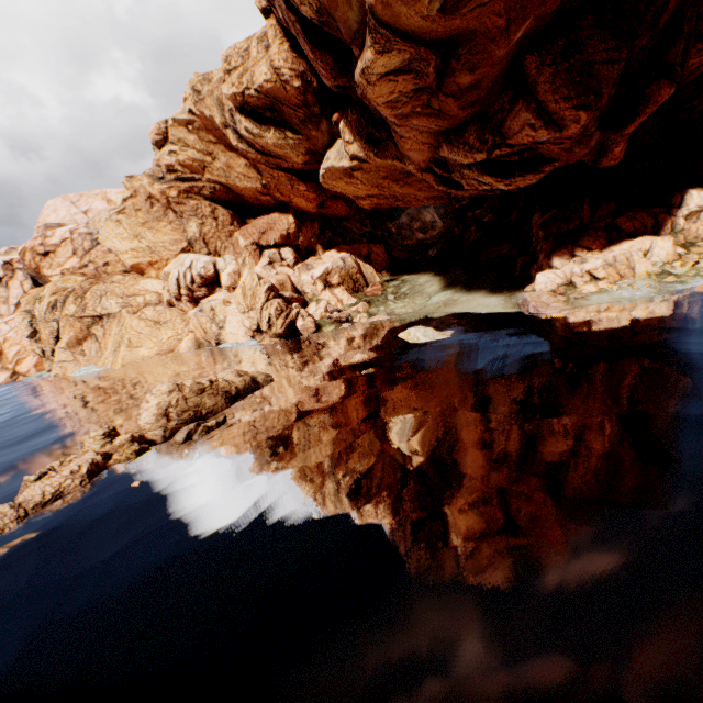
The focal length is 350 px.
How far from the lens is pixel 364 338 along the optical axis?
3275 cm

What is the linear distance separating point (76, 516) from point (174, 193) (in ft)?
171

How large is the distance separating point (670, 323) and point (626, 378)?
8330 mm

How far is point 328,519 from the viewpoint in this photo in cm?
1039

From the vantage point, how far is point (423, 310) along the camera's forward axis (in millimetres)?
39688

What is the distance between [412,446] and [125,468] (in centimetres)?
1383

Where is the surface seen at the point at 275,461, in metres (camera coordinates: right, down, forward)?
(-3.12, 4.51, 14.35)

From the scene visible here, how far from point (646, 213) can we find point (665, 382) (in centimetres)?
2544

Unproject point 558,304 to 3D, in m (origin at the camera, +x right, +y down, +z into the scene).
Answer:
(16.40, -3.70, 27.84)

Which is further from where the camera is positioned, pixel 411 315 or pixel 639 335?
pixel 411 315

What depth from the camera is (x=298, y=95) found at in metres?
34.1

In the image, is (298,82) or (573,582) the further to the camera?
(298,82)

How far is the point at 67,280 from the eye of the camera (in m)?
59.7

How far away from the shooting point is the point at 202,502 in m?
12.7

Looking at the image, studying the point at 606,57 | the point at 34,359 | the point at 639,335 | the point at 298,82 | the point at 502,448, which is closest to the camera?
the point at 502,448

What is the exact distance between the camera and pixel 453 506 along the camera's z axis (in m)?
9.77

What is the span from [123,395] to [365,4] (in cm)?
3372

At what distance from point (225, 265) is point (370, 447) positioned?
44982mm

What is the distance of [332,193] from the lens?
49625 mm

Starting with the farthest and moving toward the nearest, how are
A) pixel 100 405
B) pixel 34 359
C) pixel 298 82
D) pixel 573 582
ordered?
pixel 34 359 > pixel 298 82 > pixel 100 405 > pixel 573 582

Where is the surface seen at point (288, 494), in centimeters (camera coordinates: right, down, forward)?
(-216, 489, 1200)

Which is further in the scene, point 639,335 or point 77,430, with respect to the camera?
point 77,430

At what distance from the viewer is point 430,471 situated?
11.5 metres
